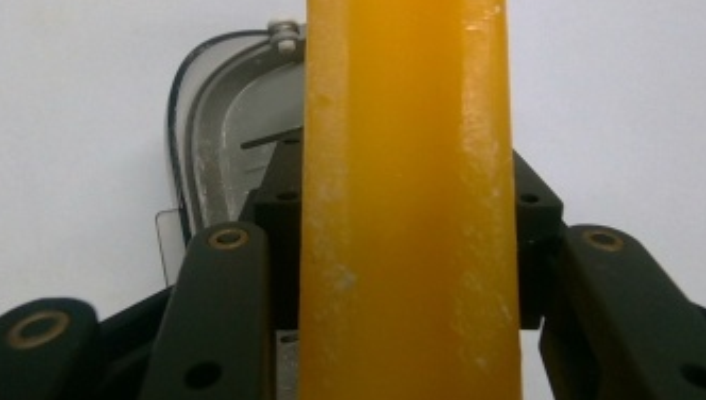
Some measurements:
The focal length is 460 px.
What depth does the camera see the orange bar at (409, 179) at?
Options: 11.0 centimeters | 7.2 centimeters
7.2 centimeters
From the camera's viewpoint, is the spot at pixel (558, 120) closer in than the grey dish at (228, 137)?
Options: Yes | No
No
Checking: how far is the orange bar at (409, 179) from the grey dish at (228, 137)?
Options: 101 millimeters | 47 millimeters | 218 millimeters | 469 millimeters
101 millimeters
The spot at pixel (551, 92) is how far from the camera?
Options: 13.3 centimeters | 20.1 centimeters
20.1 centimeters
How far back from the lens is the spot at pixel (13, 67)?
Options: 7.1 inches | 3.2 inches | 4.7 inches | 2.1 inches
7.1 inches
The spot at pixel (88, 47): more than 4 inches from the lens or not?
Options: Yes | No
Yes
